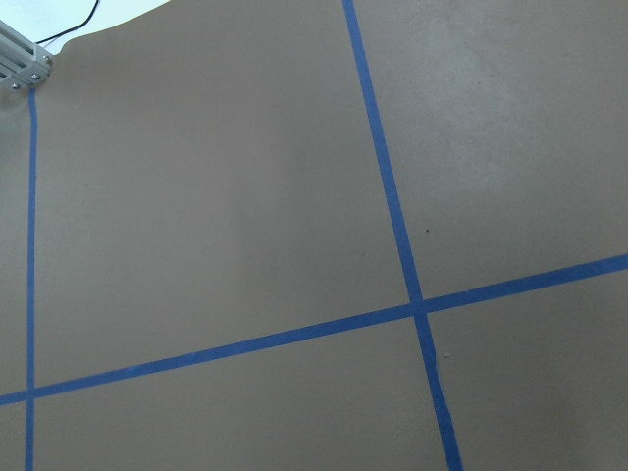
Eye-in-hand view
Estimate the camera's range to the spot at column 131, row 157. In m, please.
0.482 metres
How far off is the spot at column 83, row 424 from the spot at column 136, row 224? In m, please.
0.195 metres
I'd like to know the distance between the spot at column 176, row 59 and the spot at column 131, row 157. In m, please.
0.118 metres
